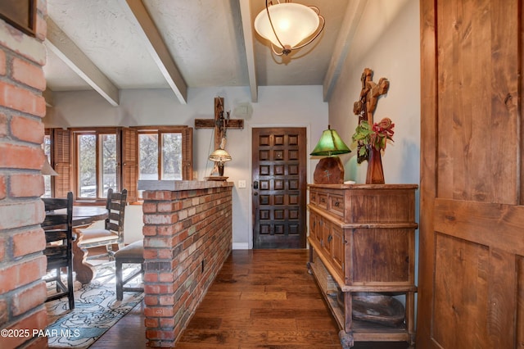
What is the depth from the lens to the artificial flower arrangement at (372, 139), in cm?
148.6
